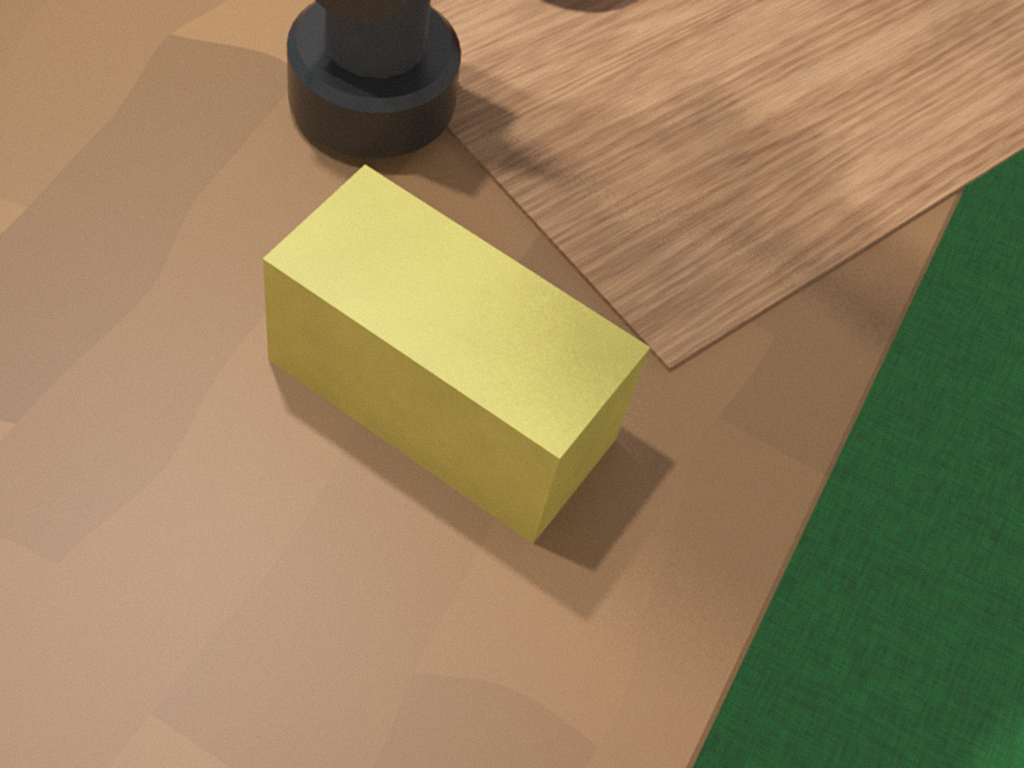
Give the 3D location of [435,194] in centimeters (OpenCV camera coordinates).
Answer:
(-3.2, -7.9, 57.0)

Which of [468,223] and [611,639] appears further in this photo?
[468,223]

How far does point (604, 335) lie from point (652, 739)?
13.6 centimetres

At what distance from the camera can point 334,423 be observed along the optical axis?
507 millimetres

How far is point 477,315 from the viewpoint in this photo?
46.3cm

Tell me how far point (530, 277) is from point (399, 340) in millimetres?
53

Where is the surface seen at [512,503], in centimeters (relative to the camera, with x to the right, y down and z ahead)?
(0.0, 4.2, 47.8)

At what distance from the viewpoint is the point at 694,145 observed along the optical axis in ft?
1.966

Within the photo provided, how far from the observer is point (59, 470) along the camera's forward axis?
48.3 cm

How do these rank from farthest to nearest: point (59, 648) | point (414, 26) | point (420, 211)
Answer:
point (414, 26) → point (420, 211) → point (59, 648)

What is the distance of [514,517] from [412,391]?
60 millimetres

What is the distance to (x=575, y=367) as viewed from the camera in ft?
1.499

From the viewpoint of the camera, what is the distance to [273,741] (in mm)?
442

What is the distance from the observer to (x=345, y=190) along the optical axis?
485mm

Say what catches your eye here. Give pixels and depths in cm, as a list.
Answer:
- block (448, 349): 45.4 cm

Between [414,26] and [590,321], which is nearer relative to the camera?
[590,321]

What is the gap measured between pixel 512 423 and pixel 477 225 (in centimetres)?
14.5

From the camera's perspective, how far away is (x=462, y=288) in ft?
1.537
